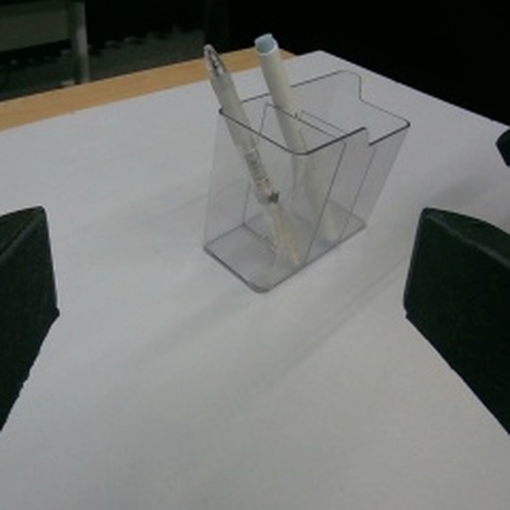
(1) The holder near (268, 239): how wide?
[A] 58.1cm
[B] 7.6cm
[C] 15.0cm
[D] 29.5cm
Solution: [C] 15.0cm
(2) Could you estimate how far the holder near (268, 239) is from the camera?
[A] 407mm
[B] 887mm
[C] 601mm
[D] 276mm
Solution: [D] 276mm
